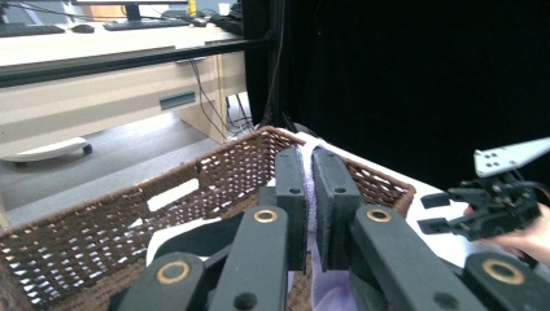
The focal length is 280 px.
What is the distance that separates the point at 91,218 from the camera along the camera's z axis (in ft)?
1.08

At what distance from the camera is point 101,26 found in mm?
1471

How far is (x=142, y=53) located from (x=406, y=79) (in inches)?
44.41

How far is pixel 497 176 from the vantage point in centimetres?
35.1

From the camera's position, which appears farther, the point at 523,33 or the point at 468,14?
the point at 468,14

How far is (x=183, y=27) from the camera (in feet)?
5.09

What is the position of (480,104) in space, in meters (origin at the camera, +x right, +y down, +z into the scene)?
(0.746, -0.187, 1.016)

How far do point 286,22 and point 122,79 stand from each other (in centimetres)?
86.8

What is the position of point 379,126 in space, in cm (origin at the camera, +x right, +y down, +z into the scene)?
(50.2, -14.2, 135.7)

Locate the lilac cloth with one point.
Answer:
(311, 195)

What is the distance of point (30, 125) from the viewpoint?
120.1 cm

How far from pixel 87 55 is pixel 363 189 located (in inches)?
51.51

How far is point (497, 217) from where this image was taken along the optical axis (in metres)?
0.34

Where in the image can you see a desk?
[79, 58]

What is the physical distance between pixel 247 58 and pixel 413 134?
3.166 feet

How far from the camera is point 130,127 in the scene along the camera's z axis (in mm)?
2109

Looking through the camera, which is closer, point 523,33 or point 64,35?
point 523,33

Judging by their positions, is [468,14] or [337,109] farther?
[337,109]

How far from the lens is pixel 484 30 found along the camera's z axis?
937 millimetres
